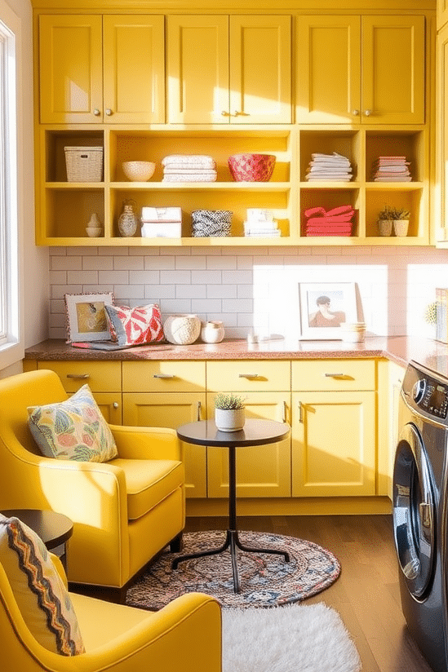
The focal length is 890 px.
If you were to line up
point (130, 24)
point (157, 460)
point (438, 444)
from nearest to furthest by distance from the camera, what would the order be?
point (438, 444) → point (157, 460) → point (130, 24)

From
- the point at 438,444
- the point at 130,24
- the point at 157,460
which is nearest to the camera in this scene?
the point at 438,444

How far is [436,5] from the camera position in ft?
14.9

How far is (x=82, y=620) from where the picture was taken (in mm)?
2281

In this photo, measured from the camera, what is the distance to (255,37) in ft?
15.5

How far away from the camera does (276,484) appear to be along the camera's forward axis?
4570mm

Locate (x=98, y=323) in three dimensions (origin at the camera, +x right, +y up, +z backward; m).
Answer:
(-0.68, 0.07, -4.90)

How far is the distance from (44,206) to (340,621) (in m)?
2.70

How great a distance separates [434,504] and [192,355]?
1.90 metres

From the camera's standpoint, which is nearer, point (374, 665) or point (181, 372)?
point (374, 665)

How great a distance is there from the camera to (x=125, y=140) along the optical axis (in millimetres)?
5068

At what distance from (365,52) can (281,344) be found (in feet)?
5.33

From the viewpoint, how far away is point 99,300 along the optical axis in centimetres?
495

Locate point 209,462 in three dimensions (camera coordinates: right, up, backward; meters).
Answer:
(-0.07, -0.64, -4.54)

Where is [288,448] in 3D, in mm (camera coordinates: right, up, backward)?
(329, -570, -4541)

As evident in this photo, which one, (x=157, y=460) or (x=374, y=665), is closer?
(x=374, y=665)

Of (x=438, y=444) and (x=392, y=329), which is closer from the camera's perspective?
(x=438, y=444)

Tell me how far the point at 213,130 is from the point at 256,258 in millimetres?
788

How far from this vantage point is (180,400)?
4.51 meters

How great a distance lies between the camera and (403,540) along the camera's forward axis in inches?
129

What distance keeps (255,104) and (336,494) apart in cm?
210

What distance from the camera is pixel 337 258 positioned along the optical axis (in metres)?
5.13

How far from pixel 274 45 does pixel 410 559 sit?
9.36 feet
